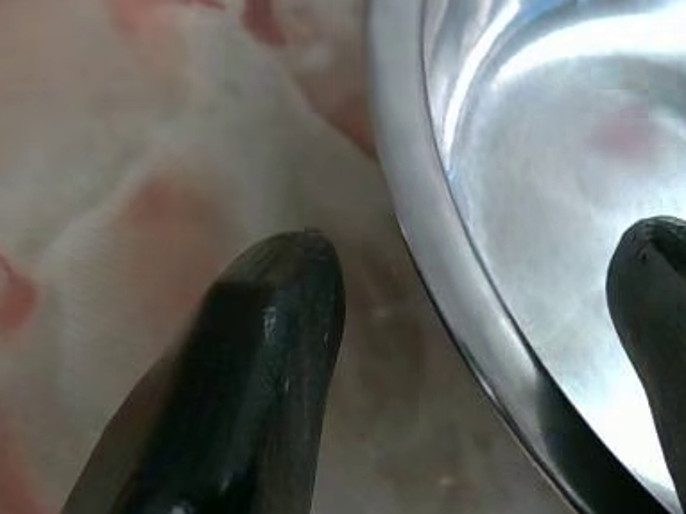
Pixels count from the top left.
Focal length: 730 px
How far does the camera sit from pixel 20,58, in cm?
The depth is 12.8 cm.
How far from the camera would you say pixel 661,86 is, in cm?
16.7 cm or so.
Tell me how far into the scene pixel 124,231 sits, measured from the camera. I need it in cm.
Somewhere near 12.1 cm.
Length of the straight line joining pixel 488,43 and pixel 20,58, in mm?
It's about 89 mm.
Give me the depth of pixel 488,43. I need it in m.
Somewhere near 0.148 m.
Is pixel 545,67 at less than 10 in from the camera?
Yes.
